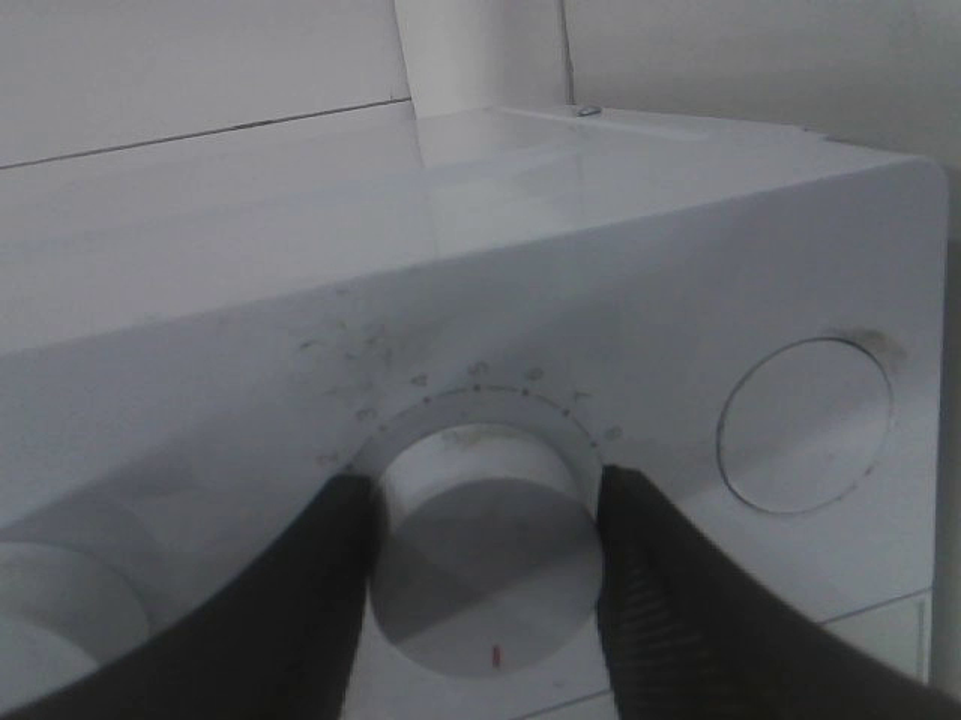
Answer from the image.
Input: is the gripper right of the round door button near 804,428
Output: no
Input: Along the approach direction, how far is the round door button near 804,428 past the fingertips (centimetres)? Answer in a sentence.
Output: The approach depth from the fingertips to the round door button near 804,428 is about 2.3 centimetres.
